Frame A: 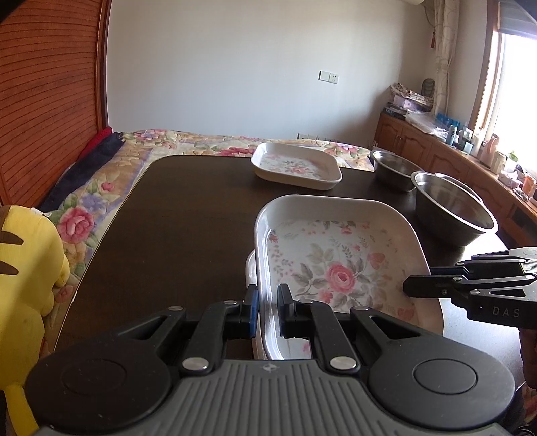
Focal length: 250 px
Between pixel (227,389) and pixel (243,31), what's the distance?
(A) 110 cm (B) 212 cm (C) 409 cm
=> B
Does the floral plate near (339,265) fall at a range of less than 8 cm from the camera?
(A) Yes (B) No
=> B
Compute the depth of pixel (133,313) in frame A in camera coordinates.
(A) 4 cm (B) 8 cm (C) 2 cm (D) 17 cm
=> D
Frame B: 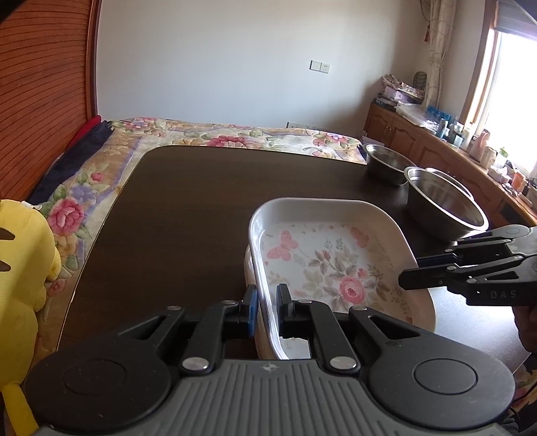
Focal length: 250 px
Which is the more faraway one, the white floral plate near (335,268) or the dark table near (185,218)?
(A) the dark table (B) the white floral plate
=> A
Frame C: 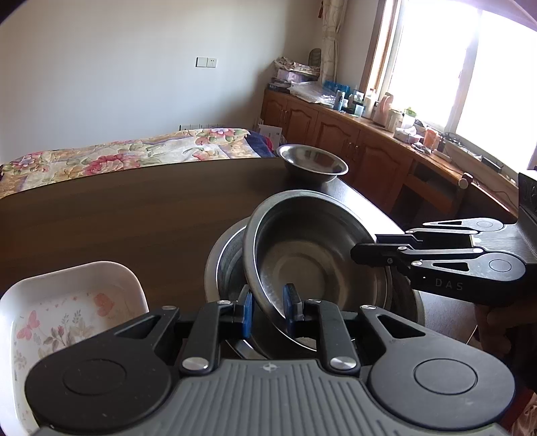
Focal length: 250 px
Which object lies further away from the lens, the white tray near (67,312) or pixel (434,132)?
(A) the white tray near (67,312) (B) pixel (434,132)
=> B
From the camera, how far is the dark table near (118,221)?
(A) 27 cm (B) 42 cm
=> A
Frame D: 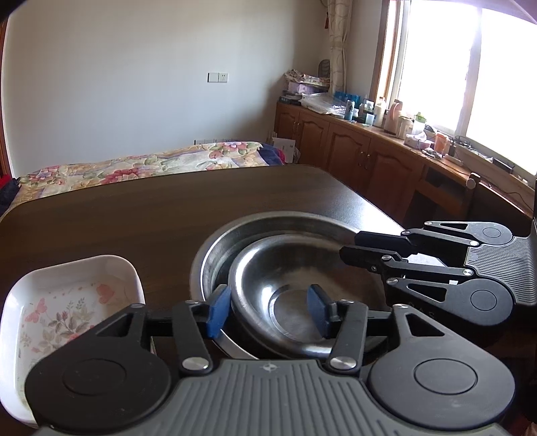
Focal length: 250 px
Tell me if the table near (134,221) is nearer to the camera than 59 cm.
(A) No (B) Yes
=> B
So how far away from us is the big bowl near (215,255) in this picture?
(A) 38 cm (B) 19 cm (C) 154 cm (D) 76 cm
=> B
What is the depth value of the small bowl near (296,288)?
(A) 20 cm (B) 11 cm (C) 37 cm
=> A
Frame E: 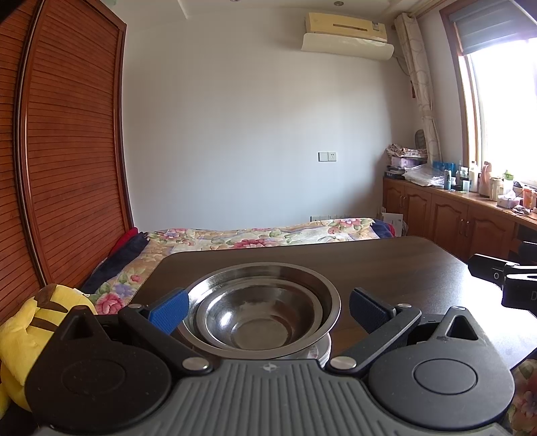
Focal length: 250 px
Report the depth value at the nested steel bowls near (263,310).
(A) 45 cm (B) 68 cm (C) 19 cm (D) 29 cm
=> D
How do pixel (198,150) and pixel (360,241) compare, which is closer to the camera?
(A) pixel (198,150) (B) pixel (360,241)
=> B
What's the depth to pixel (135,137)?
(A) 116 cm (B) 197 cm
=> B
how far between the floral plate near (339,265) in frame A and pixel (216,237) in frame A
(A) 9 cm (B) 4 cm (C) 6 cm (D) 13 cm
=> D
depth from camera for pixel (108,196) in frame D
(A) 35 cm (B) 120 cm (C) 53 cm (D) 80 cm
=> A
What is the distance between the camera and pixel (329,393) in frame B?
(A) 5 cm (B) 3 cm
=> A
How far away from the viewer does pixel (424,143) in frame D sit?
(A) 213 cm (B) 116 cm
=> B
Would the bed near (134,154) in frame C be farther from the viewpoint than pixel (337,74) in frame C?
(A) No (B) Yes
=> A
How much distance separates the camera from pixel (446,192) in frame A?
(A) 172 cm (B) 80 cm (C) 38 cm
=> C
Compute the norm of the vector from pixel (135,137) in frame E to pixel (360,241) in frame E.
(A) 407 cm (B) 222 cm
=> B
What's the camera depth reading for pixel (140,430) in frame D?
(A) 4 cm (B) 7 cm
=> A
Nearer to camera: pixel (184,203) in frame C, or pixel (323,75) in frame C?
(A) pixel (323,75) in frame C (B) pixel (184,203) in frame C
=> B
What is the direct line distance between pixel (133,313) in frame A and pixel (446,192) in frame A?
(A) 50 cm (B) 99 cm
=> A
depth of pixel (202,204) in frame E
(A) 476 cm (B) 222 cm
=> B
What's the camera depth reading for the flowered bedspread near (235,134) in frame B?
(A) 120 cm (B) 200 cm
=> A
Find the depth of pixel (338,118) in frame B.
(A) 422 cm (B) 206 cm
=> B
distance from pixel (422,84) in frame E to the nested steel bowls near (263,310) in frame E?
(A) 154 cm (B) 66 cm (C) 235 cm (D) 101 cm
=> C
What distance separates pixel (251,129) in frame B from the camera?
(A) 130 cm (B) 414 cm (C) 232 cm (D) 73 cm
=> A
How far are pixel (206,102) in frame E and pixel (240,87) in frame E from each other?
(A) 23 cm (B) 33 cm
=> B
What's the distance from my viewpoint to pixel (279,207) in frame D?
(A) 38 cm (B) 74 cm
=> A
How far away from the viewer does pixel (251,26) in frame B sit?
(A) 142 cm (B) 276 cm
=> A
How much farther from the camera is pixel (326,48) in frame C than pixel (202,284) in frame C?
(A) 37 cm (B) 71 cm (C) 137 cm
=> C
